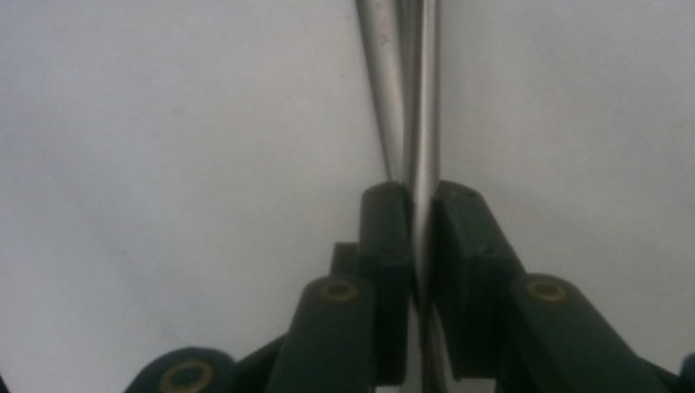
Prompt: Say whether the surface at x=594, y=183 is located less than 270 mm from the camera that shot this.
Response: Yes

Prompt: What's the depth of the surface at x=611, y=195 in this frame?
Response: About 108 mm

Prompt: please estimate depth for the surface at x=638, y=158
Response: About 107 mm

Prompt: Guess how far the surface at x=693, y=245 is from the lens.
Response: About 102 mm

Prompt: Estimate how far from the lens the surface at x=555, y=253 is.
Response: About 109 mm

Prompt: Estimate depth: the surface at x=476, y=154.
Response: About 116 mm

Prompt: what depth is the surface at x=509, y=11 at
Response: About 118 mm

